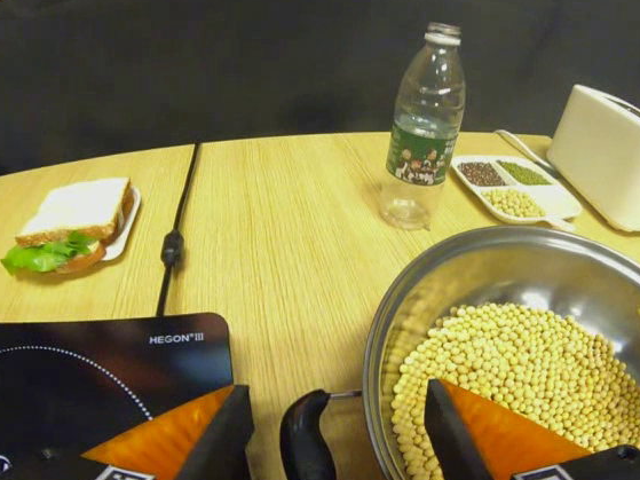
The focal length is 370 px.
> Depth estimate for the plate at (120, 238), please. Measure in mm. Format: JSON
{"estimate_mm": 317}
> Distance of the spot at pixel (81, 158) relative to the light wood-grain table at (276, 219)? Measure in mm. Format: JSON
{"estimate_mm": 428}
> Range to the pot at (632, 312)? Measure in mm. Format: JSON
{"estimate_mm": 210}
